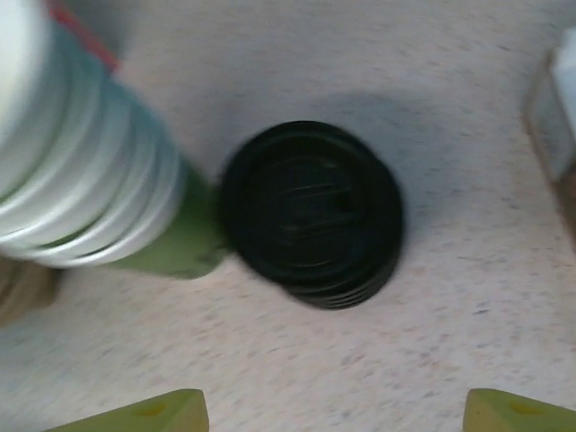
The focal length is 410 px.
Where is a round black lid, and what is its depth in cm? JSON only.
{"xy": [311, 214], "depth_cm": 22.3}
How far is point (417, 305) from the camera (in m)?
0.25
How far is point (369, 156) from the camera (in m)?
0.22
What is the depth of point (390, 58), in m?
0.30
